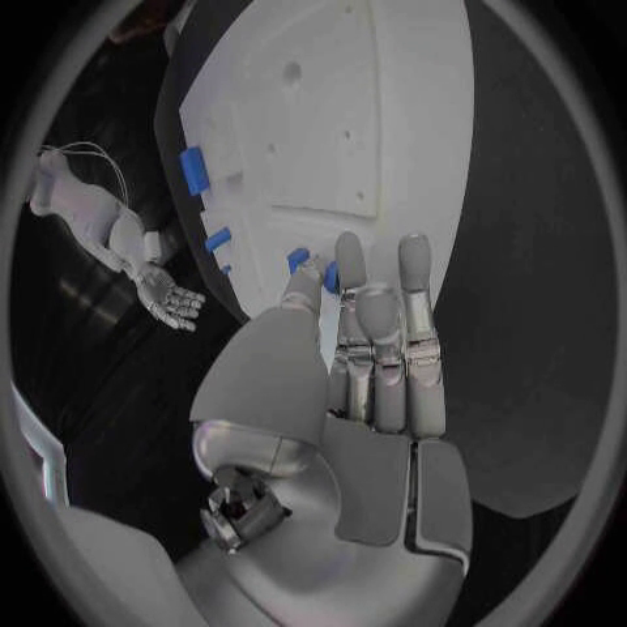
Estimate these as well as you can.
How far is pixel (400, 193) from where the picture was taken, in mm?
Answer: 92
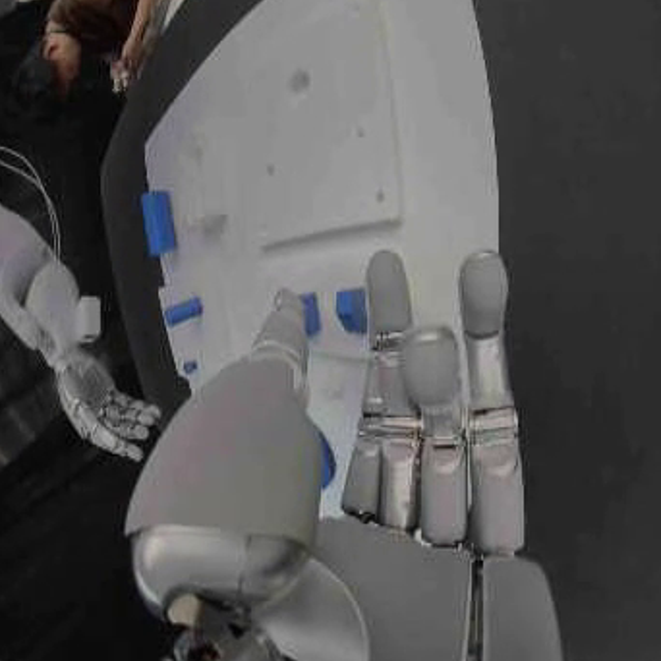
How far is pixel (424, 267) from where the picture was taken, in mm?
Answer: 145
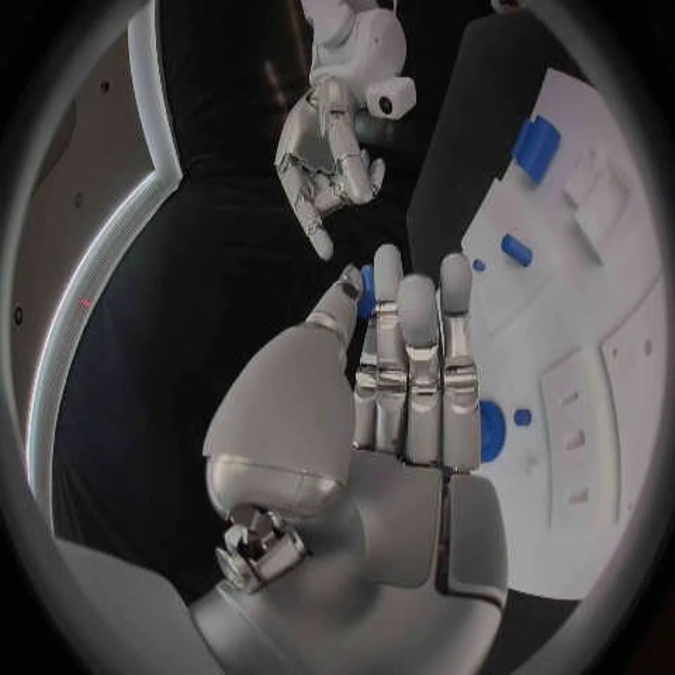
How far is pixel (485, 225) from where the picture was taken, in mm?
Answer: 214
